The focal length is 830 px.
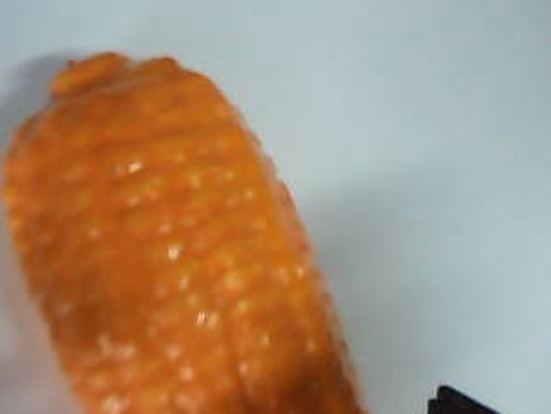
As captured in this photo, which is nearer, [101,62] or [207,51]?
[101,62]

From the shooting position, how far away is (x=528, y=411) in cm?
20.4

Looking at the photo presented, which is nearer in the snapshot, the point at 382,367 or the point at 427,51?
the point at 382,367

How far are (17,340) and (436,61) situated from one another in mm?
121

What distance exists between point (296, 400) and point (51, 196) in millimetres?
51

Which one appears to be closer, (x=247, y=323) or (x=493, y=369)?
(x=247, y=323)

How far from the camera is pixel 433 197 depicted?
0.205 m

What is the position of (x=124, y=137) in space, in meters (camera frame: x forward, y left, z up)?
(0.133, 0.024, 0.011)

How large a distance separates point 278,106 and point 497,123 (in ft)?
0.190

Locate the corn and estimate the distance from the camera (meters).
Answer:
[203, 396], 0.127 meters

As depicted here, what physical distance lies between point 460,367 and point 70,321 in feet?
0.342

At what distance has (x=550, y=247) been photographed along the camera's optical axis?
0.705 ft

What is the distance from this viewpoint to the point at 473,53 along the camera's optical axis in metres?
0.216

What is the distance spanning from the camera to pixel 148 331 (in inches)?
5.04

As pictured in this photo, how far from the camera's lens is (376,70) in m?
0.206

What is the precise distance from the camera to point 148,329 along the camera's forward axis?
0.420 ft

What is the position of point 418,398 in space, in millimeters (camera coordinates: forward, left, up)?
(195, -33, -44)

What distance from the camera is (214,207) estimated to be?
134 millimetres
